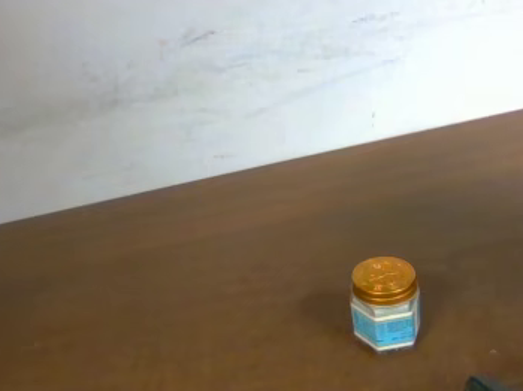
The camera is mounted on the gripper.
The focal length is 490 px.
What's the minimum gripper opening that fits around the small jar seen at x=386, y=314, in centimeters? 4.1 centimetres
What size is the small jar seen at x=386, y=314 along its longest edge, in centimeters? 6.0 centimetres
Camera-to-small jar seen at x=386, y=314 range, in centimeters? 30.0 centimetres
